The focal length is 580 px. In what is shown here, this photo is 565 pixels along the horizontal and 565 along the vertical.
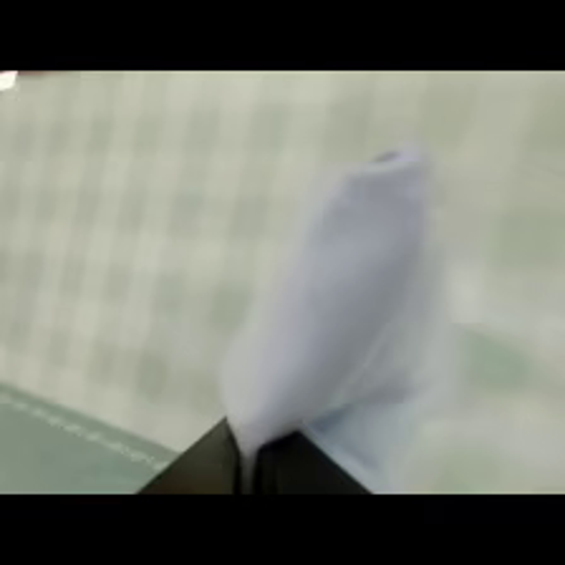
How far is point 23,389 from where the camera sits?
68.4cm

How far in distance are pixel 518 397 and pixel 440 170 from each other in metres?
0.161

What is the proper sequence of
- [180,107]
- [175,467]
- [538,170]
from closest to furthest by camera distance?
[175,467] < [538,170] < [180,107]

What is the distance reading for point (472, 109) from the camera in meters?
0.390

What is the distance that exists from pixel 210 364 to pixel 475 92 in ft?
0.976

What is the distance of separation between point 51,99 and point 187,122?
0.237 meters

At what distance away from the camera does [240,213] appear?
19.95 inches

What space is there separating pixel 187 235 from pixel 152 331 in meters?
0.100

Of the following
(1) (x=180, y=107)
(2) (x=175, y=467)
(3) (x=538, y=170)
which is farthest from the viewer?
(1) (x=180, y=107)

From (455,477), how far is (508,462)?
36 mm

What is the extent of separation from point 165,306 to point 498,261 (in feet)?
0.991

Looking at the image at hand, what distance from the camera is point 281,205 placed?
0.482 m

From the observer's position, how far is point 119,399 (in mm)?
583

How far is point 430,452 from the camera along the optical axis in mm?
397

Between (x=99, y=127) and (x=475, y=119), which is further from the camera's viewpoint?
(x=99, y=127)

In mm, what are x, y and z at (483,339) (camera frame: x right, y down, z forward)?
(157, 17, 382)

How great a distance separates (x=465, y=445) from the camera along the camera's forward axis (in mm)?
387

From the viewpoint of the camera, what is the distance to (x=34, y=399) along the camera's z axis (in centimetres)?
66.9

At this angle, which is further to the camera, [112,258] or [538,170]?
[112,258]

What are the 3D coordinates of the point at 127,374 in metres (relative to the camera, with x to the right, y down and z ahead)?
(-0.118, 0.061, 0.581)

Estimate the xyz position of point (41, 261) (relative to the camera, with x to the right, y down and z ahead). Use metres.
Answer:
(-0.241, -0.063, 0.685)

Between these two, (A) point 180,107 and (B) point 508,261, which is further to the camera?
(A) point 180,107

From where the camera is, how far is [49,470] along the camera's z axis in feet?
2.021
